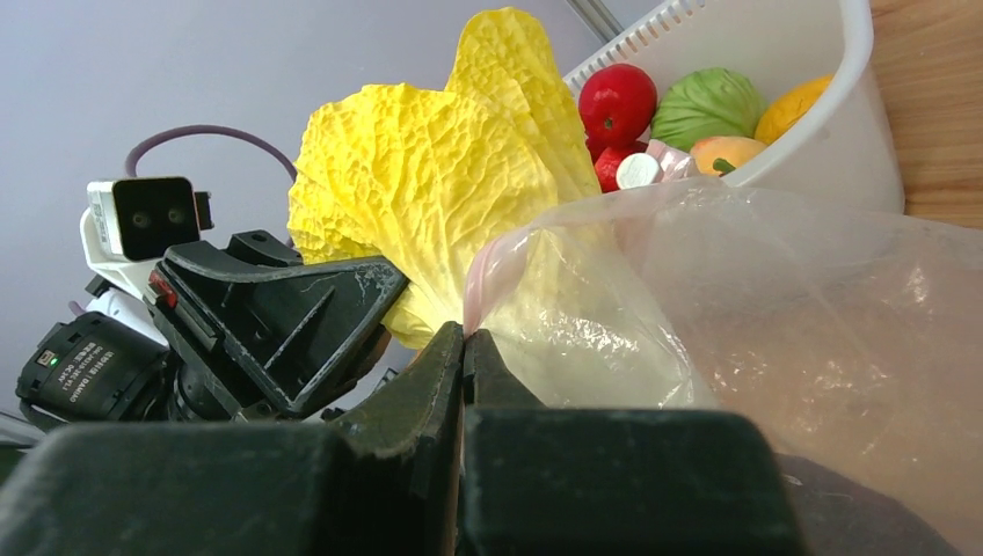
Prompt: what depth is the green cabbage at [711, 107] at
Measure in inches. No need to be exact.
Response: 17 in

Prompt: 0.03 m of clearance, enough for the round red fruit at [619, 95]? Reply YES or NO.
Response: NO

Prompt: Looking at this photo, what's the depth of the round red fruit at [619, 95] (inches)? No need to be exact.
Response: 18 in

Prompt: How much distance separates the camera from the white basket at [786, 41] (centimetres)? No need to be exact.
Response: 42 cm

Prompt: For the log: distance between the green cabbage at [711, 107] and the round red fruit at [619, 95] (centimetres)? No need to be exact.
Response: 8 cm

